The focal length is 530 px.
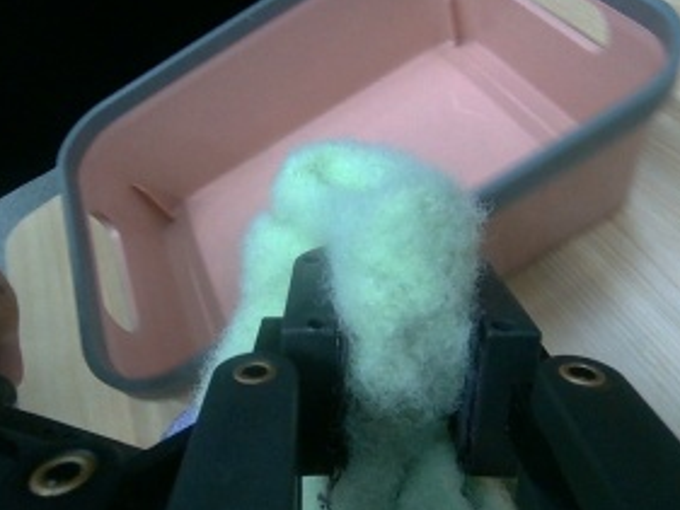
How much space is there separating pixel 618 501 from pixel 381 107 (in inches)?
12.72

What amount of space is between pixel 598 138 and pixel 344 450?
0.162 metres

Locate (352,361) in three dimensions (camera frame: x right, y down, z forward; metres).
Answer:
(0.002, 0.016, 0.077)

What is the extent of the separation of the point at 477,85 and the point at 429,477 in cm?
29.6

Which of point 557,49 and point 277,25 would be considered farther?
point 277,25

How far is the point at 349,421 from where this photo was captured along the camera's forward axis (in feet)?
0.258

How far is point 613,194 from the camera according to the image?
0.805 feet

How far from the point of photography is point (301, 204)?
0.300ft

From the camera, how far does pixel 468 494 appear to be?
0.256 feet

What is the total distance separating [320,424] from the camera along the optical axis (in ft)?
0.250

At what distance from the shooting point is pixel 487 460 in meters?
0.077

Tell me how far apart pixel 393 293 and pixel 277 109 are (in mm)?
295

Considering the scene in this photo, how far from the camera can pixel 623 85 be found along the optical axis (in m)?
0.239

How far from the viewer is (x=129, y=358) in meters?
0.226

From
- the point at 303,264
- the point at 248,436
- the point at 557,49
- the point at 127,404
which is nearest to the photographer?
the point at 248,436

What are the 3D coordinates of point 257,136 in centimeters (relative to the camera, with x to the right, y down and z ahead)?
(-5.5, -7.9, 35.4)

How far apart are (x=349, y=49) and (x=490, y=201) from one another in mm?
192

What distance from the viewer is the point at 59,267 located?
15.05 inches

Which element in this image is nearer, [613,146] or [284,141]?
[613,146]

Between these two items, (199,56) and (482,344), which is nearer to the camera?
(482,344)

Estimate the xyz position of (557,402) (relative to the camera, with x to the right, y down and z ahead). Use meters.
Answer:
(0.027, 0.018, 0.064)

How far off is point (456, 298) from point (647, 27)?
194mm

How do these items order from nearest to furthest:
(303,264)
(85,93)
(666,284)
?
1. (303,264)
2. (666,284)
3. (85,93)
